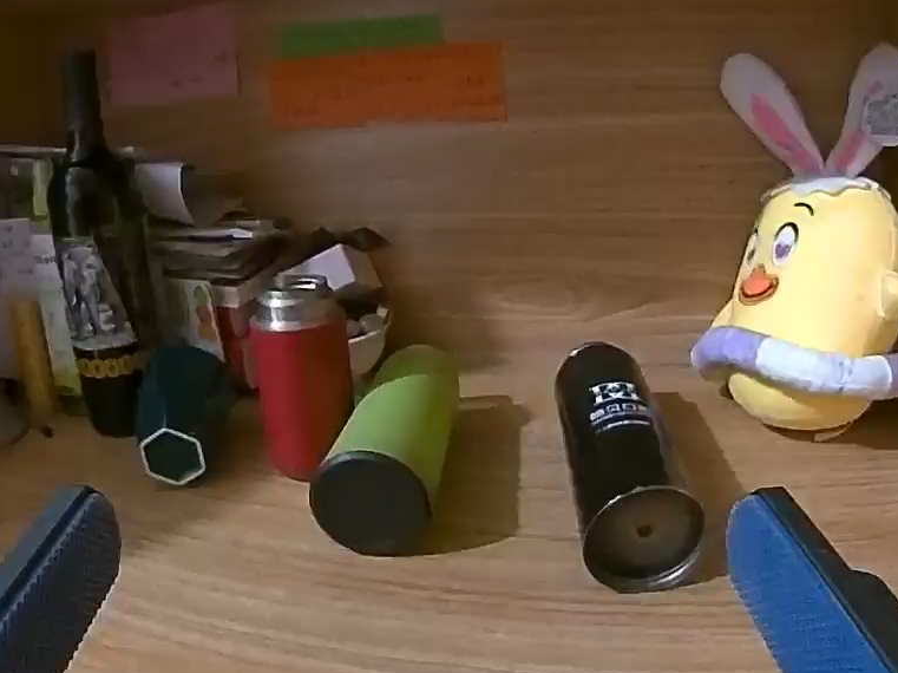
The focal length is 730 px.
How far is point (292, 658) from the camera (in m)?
0.30
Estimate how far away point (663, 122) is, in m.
0.54
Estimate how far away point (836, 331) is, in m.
0.40
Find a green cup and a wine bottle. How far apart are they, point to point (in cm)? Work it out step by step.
Green cup: at (377, 479), depth: about 36.7 cm
Wine bottle: at (94, 208), depth: about 48.7 cm
Gap in the image plane: about 26.4 cm
Depth gap = 48.7 - 36.7 = 12.0 cm
Straight-line distance = sqrt(gap in the image plane^2 + depth gap^2) = sqrt(26.4^2 + 12.0^2) = 29.0 cm
